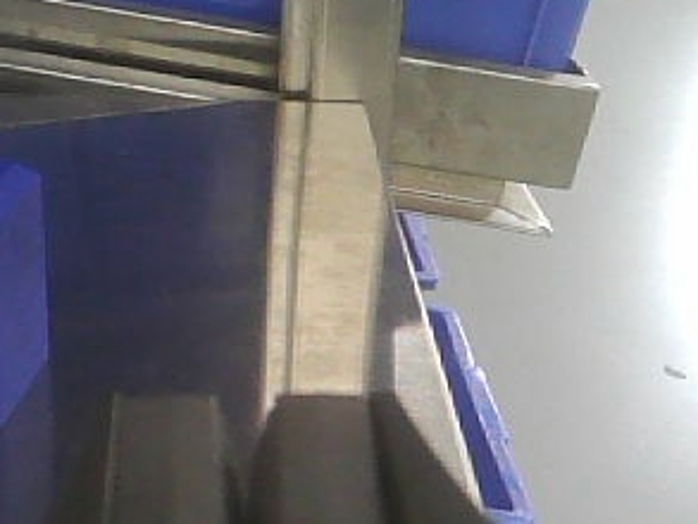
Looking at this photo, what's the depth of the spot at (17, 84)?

approximately 644 millimeters

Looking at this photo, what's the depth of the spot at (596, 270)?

approximately 2196 millimeters

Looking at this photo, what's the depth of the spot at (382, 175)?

approximately 562 millimeters

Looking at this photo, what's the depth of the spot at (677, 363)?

approximately 1927 millimeters

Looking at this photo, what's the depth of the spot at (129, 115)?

approximately 618 millimeters

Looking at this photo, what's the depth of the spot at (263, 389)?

approximately 391 millimeters

